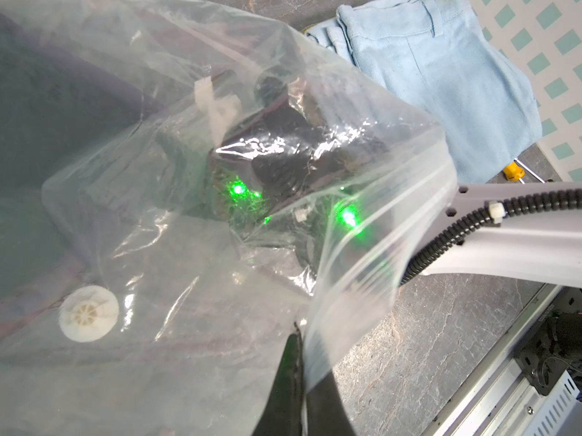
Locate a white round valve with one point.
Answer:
(88, 319)

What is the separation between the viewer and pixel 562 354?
0.37 meters

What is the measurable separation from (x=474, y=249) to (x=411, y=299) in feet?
0.82

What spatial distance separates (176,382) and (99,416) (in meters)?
0.07

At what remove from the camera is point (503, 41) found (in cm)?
52.2

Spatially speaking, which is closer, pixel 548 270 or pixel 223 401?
pixel 548 270

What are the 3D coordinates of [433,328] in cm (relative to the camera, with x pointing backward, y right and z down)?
(-35.7, 21.1, 15.2)

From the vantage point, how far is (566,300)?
0.40 metres

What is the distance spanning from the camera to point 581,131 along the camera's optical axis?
18.69 inches

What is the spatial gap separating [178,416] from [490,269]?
12.80 inches

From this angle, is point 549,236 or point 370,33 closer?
point 549,236

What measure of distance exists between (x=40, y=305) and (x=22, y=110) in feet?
0.74

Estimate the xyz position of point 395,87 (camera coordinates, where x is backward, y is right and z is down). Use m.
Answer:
(-0.316, 0.140, -0.164)

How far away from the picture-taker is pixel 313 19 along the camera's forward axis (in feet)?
1.46

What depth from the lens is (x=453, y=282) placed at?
1.247 ft

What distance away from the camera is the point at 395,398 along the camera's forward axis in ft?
1.07

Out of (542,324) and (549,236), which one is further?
(542,324)

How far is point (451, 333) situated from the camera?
1.182ft
